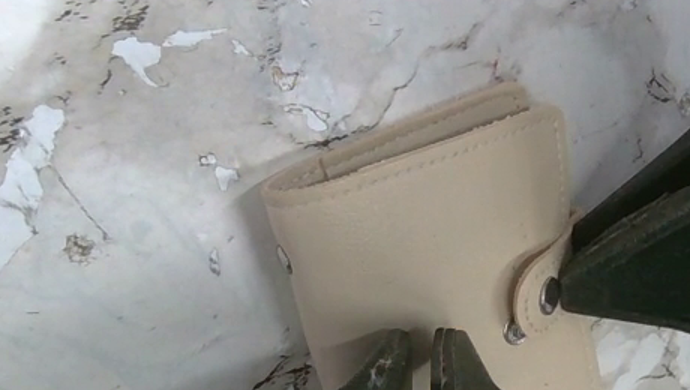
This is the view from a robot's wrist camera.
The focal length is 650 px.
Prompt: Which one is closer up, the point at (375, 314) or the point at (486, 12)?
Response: The point at (375, 314).

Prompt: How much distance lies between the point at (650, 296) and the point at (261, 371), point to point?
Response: 9.3 centimetres.

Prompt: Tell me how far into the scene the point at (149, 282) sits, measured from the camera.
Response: 13.9 centimetres.

